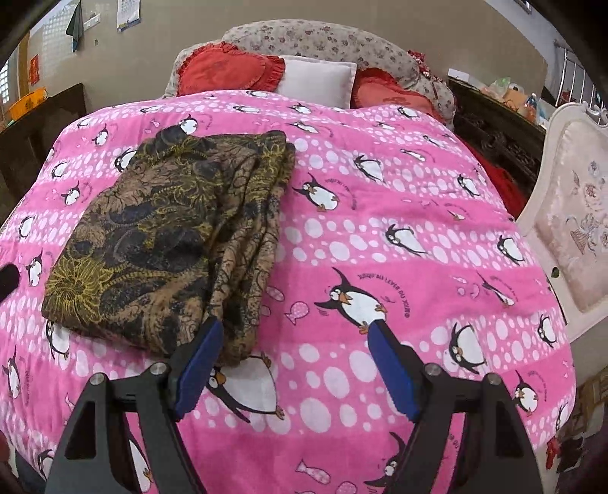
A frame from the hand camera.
What's the range from the camera to the white pillow at pixel x=315, y=82? Use centimeters.
65.7
Estimate how far the garment at pixel x=167, y=236 lies from the spot at x=402, y=148 in the physical scene. Use centimeters.
40.2
How far would I have to move to get from the spot at x=326, y=193 to the white pillow at pixel x=315, y=82 in a straight line? Use centimeters.
68.2
Q: distance between the spot at x=241, y=122 and the spot at x=296, y=245? Use centimeters.
23.2
